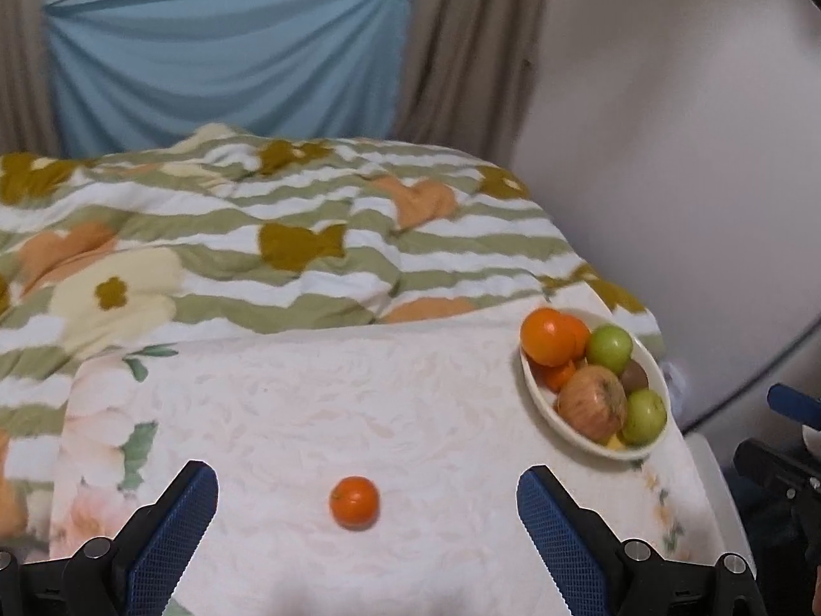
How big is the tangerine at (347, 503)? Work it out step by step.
True span ≈ 3.7 cm
Opposite edges: (328, 503), (380, 503)
Span in pixels = 380 − 328 = 52 px
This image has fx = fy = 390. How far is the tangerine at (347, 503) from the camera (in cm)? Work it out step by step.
Depth = focal length × true span / span in pixels = 390 × 3.7 / 52 = 27.8 cm
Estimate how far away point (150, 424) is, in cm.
30.9
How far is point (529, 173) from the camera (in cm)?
122.4
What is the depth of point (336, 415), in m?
0.342
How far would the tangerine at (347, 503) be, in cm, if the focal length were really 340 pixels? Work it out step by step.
Depth = focal length × true span / span in pixels = 340 × 3.7 / 52 = 24.2 cm
